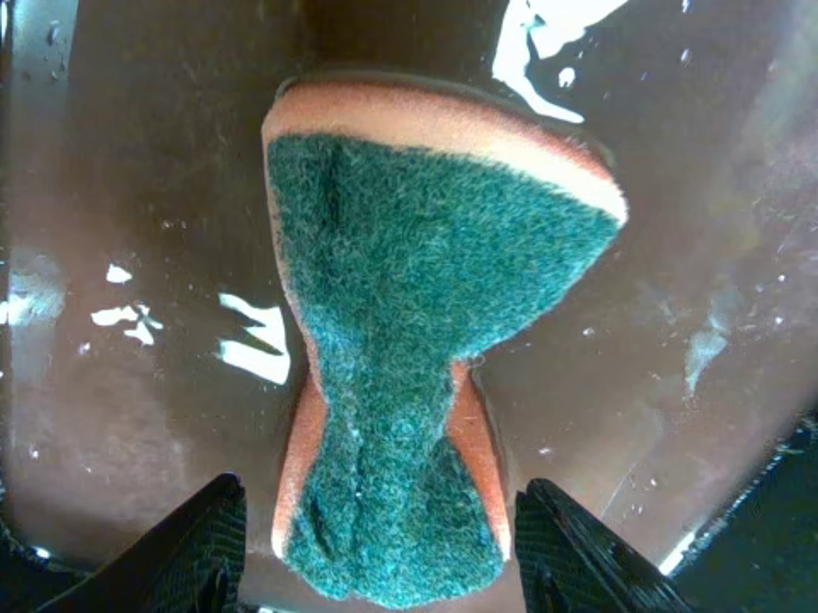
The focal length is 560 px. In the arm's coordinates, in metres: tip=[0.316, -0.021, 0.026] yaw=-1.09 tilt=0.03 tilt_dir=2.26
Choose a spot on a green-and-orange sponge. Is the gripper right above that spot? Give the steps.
Green-and-orange sponge: at (416, 341)
Going straight down, the gripper lands at: (379, 483)
Error right in the image ~ 0.006 m
Error up in the image ~ 0.029 m
Image right, in the arm's axes = (cos(yaw), sin(yaw)) = (cos(-1.09), sin(-1.09)) = (0.462, -0.887)
Image up, in the arm's axes = (-sin(yaw), cos(yaw)) = (0.887, 0.462)
Move = error right * image right + error up * image up = 0.006 * (0.462, -0.887) + 0.029 * (0.887, 0.462) = (0.028, 0.008) m
New position = tip + move = (0.316, -0.021) + (0.028, 0.008) = (0.344, -0.013) m
Length of the move = sqrt(0.028**2 + 0.008**2) = 0.029 m
Lined up (within 0.02 m)? 0.029 >= 0.02, so no
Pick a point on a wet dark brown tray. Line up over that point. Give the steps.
Wet dark brown tray: at (128, 409)
Going straight down, the gripper lands at: (379, 483)
Error right in the image ~ -0.057 m
Error up in the image ~ -0.004 m
Image right, in the arm's axes = (cos(yaw), sin(yaw)) = (cos(-1.09), sin(-1.09)) = (0.462, -0.887)
Image up, in the arm's axes = (-sin(yaw), cos(yaw)) = (0.887, 0.462)
Move = error right * image right + error up * image up = -0.057 * (0.462, -0.887) + (-0.004) * (0.887, 0.462) = (-0.030, 0.049) m
New position = tip + move = (0.316, -0.021) + (-0.030, 0.049) = (0.286, 0.028) m
Length of the move = sqrt((-0.030)**2 + 0.049**2) = 0.057 m
Lined up before the move (within 0.02 m)? 0.057 >= 0.02, so no
